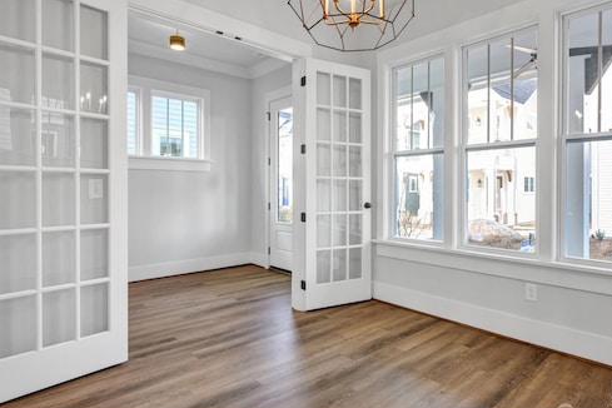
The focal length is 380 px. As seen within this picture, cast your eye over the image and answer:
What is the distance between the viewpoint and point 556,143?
8.26 ft

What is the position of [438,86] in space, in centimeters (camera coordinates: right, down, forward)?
(121, -106, 330)

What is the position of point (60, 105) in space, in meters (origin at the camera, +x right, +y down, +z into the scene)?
(-1.42, -0.58, 2.34)

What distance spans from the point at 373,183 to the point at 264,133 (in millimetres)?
2236

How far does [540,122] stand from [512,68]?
1.76ft

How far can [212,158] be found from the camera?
5.46m

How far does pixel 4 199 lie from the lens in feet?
7.21

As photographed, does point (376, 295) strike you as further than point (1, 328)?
Yes

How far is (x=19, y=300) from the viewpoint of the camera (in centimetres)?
227

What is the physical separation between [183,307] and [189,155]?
2.29m

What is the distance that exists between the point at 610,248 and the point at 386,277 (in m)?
1.90

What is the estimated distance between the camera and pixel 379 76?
146 inches

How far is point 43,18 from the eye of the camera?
2.27m

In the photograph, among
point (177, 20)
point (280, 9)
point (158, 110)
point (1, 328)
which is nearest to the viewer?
point (1, 328)

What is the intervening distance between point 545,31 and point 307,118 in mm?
1979

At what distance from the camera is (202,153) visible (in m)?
5.40

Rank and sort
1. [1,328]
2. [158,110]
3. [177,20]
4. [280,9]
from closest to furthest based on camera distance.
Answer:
[1,328], [177,20], [280,9], [158,110]

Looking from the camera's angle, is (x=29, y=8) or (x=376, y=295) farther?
(x=376, y=295)

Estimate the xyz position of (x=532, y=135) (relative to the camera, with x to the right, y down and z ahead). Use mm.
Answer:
(1702, -511, 2689)

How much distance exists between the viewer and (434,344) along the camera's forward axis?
108 inches

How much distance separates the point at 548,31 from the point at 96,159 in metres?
3.16

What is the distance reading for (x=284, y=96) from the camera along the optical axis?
515 centimetres

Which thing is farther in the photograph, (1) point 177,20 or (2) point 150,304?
(2) point 150,304
